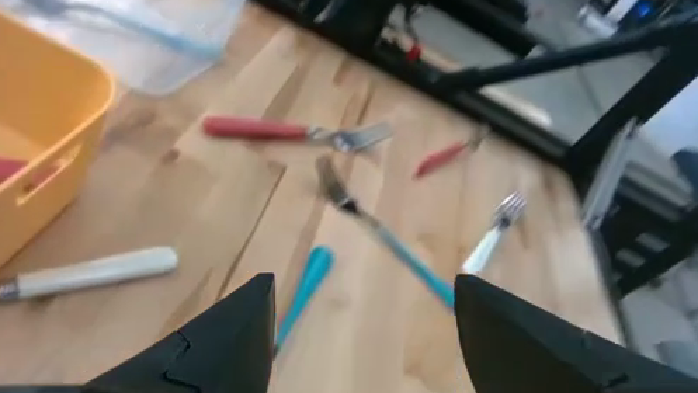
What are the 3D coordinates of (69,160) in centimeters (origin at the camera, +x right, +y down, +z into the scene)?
(-14.3, -1.8, 22.5)

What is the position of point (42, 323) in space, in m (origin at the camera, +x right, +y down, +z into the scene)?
(-0.158, 0.065, 0.222)

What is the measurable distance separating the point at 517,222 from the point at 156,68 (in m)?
0.400

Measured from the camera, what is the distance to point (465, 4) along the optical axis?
890 millimetres

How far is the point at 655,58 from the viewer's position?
21.92 inches

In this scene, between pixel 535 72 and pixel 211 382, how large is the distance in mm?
611

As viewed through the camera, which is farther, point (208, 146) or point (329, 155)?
point (329, 155)

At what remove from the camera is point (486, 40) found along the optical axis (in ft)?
3.030

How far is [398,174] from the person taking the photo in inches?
18.35

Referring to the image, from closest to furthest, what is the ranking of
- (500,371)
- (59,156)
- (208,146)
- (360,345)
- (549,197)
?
1. (500,371)
2. (59,156)
3. (360,345)
4. (208,146)
5. (549,197)

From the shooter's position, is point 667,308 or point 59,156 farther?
point 667,308

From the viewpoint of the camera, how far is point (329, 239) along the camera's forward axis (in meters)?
0.360

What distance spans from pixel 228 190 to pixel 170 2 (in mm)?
278

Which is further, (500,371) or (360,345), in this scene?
(360,345)

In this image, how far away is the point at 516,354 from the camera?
79mm

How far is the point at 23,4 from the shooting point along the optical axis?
377 millimetres

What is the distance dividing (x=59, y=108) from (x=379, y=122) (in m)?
0.331

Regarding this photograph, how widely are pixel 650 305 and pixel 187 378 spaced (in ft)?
8.484

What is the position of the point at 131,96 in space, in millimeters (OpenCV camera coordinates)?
(-180, -83, 367)

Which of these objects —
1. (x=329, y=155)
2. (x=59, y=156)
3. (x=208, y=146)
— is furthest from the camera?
(x=329, y=155)

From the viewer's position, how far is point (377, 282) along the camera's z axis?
0.350 meters

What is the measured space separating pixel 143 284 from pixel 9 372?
0.078 meters

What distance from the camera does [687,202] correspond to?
2.360 ft
